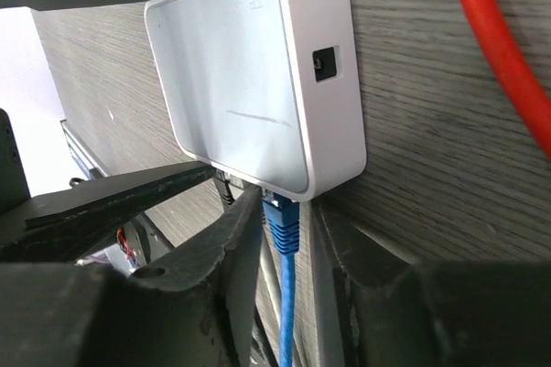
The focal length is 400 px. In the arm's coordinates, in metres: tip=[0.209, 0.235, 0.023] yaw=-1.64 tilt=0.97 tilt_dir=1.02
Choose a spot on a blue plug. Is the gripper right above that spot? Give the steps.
Blue plug: pixel (280, 219)
Spot straight below the gripper: (282, 199)
Gap right in the picture: about 0.005 m
Gap up in the picture: about -0.004 m
Picture right, in the arm's axes = (cos(yaw), sin(yaw)) = (cos(-1.64), sin(-1.64)) = (-0.069, -0.998)
Picture up, in the arm's axes = (-sin(yaw), cos(yaw)) = (0.998, -0.069)
Move = gap right * picture right + gap up * picture up = 0.005 * (-0.069, -0.998) + (-0.004) * (0.998, -0.069) = (-0.004, -0.005) m
Goal = tip + move = (0.209, 0.235) + (-0.004, -0.005) = (0.205, 0.230) m
Distance to move = sqrt((-0.004)^2 + (-0.005)^2) = 0.006 m
Lined up (within 0.02 m)? 0.006 < 0.02, so yes
